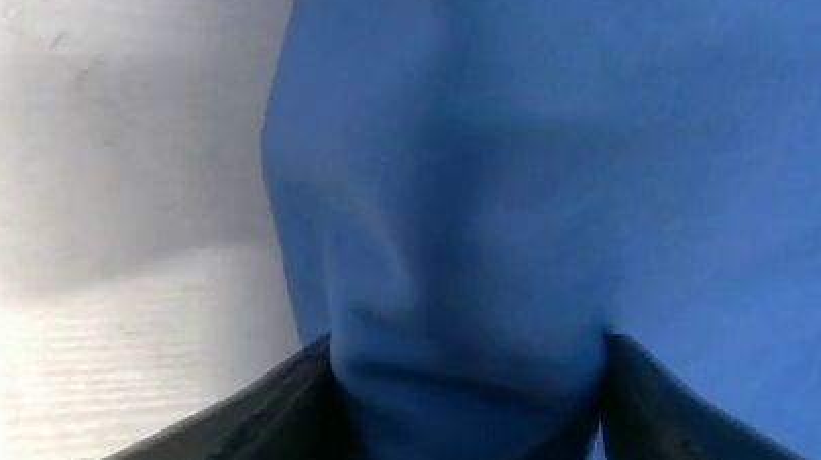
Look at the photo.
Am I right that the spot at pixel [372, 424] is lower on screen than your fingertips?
Yes.
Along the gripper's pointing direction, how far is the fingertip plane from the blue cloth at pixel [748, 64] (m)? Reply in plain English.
The approach-axis offset between the TCP and the blue cloth at pixel [748, 64] is 0.067 metres.
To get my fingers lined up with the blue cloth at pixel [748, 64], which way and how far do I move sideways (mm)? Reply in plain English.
The lateral shift required before the jaws line up with the blue cloth at pixel [748, 64] is 58 millimetres right.
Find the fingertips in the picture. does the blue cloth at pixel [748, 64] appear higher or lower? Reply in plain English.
In the picture, the blue cloth at pixel [748, 64] appears higher than the fingertips.
